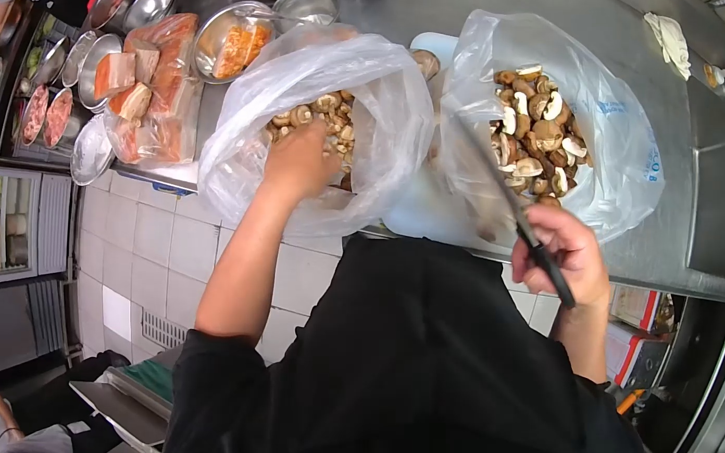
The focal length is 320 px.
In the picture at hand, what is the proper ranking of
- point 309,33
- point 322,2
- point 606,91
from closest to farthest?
point 606,91 → point 309,33 → point 322,2

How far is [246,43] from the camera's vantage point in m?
0.460

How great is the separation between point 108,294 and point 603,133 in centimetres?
252.4

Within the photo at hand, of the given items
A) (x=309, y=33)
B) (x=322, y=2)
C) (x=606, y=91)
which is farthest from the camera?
(x=322, y=2)

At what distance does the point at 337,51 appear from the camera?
0.310m

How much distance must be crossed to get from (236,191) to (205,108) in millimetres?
254

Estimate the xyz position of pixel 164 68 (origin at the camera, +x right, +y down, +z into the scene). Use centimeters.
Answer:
(-34.4, -26.8, 42.7)

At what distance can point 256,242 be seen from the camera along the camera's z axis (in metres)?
0.357

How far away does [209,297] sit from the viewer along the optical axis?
345 mm

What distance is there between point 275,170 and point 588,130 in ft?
1.373

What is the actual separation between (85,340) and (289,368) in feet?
8.803

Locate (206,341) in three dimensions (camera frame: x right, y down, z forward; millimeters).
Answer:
(-185, 141, 335)

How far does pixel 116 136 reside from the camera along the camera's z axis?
43.0 centimetres

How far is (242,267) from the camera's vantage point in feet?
1.153

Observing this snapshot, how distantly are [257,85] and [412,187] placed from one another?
0.261 metres

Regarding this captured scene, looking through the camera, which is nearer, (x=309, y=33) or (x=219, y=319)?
(x=219, y=319)

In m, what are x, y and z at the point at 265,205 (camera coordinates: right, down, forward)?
(-0.113, -0.024, 0.363)

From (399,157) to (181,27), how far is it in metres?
0.478

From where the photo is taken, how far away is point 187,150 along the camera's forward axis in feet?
1.673

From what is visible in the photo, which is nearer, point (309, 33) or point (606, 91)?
point (606, 91)

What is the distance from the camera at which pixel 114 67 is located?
0.344 metres

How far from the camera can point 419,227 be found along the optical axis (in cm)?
46.7
